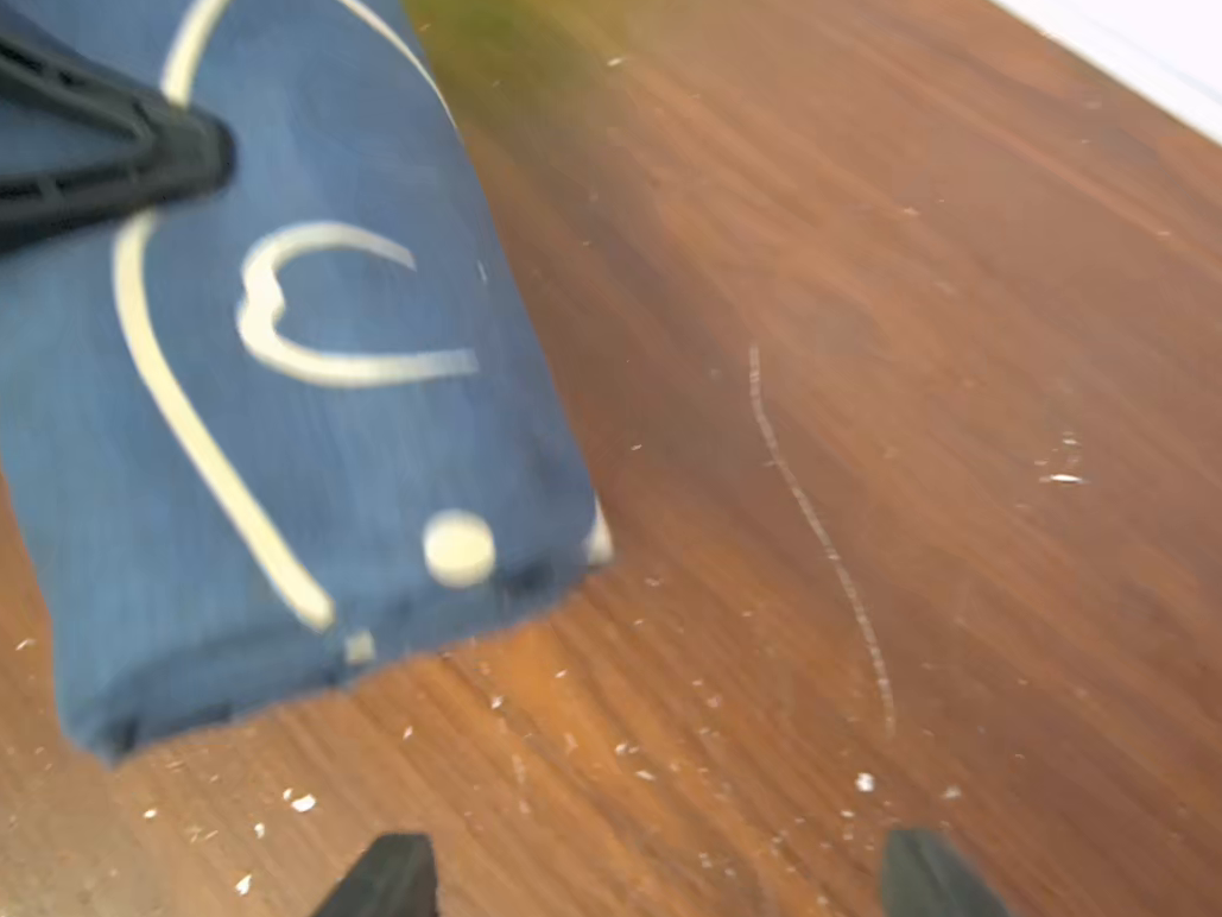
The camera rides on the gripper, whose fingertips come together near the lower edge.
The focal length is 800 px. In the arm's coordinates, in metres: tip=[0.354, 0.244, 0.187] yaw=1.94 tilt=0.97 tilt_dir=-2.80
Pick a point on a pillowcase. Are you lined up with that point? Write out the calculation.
Pillowcase: pixel (312, 400)
Where the gripper would land if lowered vertically: (595, 896)
Offset right in the picture ≈ -0.063 m
Offset up in the picture ≈ 0.078 m
Picture right, in the arm's axes = (cos(yaw), sin(yaw)) = (cos(1.94), sin(1.94)) = (-0.361, 0.933)
Picture up, in the arm's axes = (-sin(yaw), cos(yaw)) = (-0.933, -0.361)
Move = offset right · picture right + offset up · picture up = -0.063 · (-0.361, 0.933) + 0.078 · (-0.933, -0.361) = (-0.050, -0.087) m
Goal = tip + move = (0.354, 0.244) + (-0.050, -0.087) = (0.304, 0.157) m
Length of the move = √((-0.050)² + (-0.087)²) = 0.100 m
Lined up (within 0.02 m)? 0.100 ≥ 0.02, so no
